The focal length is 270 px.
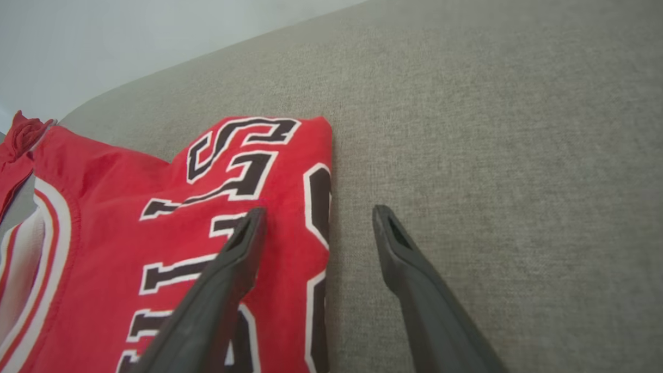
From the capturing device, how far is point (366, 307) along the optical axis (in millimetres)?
104

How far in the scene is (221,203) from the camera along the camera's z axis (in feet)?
0.36

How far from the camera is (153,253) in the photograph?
11.4 centimetres

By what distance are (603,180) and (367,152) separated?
0.10 meters

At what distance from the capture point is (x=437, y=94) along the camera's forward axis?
147 millimetres

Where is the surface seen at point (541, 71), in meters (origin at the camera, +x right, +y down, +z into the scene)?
(0.109, -0.060, 0.134)

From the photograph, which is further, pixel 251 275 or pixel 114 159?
pixel 114 159

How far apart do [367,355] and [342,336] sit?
0.01m

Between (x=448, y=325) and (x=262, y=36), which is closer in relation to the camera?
(x=448, y=325)

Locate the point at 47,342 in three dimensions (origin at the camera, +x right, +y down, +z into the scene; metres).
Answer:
(-0.127, 0.070, 0.110)

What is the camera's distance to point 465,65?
154mm

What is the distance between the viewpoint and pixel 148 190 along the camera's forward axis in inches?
5.58

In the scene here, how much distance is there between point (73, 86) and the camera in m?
0.64

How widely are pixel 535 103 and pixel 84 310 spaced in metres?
0.23

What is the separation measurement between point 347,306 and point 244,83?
0.20 meters

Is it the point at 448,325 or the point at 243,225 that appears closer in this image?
the point at 448,325

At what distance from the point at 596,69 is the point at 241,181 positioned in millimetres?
176

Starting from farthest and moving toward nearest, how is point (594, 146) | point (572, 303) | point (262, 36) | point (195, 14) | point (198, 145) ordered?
point (195, 14), point (262, 36), point (198, 145), point (594, 146), point (572, 303)

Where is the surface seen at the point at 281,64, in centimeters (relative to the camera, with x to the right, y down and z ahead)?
(-4.3, -10.6, 22.9)

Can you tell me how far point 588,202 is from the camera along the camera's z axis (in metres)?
0.10

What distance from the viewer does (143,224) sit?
0.12 meters

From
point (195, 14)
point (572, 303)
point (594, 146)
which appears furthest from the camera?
point (195, 14)

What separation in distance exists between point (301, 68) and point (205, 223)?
154mm
